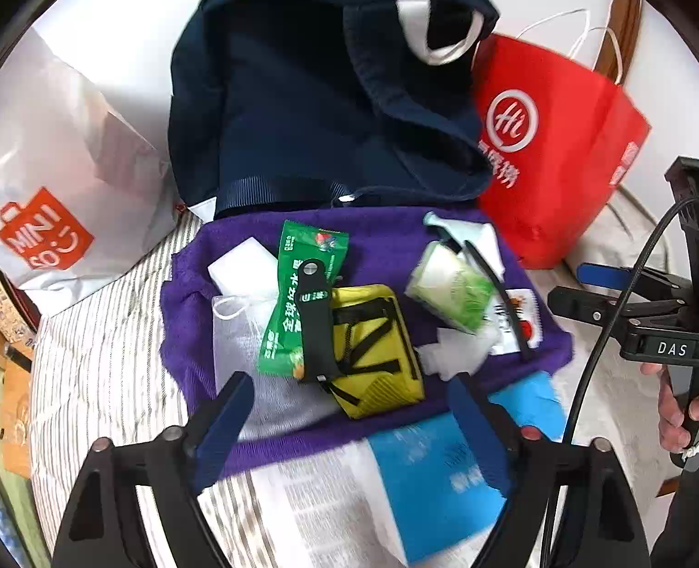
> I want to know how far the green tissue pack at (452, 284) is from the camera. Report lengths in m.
0.229
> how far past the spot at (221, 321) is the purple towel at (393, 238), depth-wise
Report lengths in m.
0.123
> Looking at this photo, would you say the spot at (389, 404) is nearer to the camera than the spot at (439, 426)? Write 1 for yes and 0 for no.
0
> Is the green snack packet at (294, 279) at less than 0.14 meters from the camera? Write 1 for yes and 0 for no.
0
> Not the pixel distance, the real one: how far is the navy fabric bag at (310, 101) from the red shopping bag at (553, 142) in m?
0.270
